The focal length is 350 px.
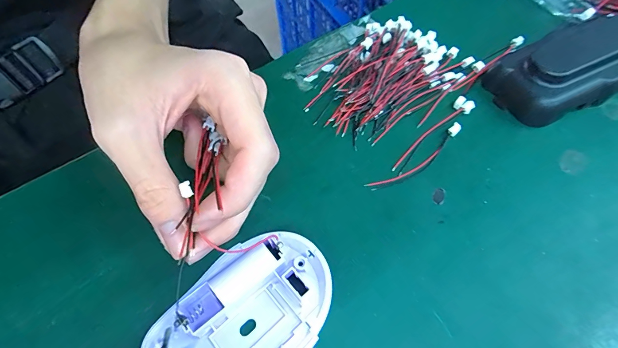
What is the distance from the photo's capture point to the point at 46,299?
0.187 metres

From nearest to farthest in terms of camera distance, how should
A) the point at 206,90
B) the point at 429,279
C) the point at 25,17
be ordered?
the point at 206,90
the point at 429,279
the point at 25,17

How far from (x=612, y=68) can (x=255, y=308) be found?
24.7 cm

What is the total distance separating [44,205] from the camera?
203mm

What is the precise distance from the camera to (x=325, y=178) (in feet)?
0.680

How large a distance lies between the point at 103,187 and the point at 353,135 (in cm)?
14.9

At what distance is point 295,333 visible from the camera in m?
0.168

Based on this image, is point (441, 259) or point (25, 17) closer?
point (441, 259)

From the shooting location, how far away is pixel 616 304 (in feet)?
0.553

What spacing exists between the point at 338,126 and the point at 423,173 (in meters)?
0.060

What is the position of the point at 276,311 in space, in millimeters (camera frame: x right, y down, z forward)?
(-16, 69, 174)

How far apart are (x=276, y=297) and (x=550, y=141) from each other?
7.29 inches

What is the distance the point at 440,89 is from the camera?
23.3 centimetres

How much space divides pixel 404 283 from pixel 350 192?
57mm

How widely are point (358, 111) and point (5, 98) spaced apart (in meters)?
0.273

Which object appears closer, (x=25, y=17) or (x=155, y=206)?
(x=155, y=206)

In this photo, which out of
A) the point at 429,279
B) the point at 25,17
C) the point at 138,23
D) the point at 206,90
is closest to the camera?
the point at 206,90

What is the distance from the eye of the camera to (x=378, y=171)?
0.681ft

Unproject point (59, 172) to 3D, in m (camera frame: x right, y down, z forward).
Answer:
(-0.146, -0.001, 0.205)

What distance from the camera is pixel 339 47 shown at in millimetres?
259

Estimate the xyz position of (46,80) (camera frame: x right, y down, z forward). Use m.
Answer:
(-0.211, -0.075, 0.281)

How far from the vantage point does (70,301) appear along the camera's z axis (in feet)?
0.606

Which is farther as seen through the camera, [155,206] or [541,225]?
[541,225]
